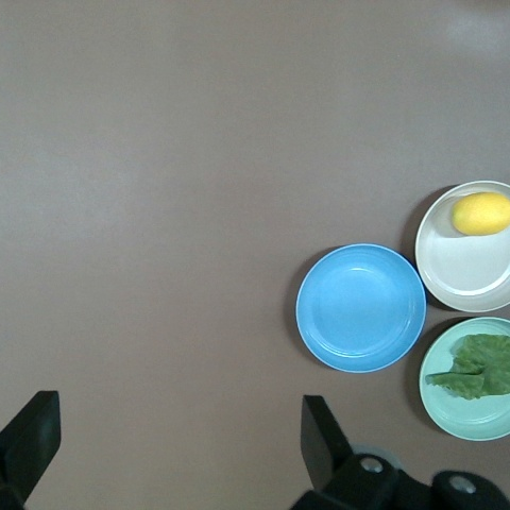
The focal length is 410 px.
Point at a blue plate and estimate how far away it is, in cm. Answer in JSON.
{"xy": [360, 308], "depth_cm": 63.2}
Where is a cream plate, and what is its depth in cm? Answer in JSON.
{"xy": [476, 272], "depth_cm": 62.5}
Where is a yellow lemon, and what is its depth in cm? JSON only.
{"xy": [481, 213], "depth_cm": 56.5}
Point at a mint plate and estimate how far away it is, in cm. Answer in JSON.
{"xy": [470, 425], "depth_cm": 62.6}
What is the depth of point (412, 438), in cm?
65.3
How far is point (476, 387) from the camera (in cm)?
61.3
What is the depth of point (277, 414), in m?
0.653
